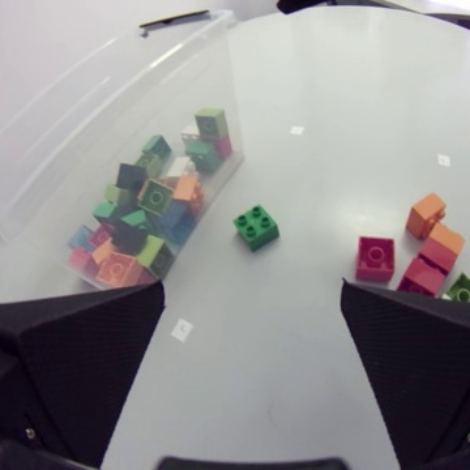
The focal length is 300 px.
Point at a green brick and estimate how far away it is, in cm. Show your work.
Pixel: (256, 226)
Edge pixels: (247, 211), (267, 243)
Size in pixels = sqrt((267 - 247)**2 + (243 - 211)**2) = 38 px
Physical size ~ 3.6 cm
Distance = focal length * physical size / size in pixels = 300 * 3.6 / 38 = 28.4 cm
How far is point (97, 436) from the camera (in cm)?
5.4
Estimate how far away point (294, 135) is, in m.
0.377
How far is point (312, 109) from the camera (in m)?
0.408
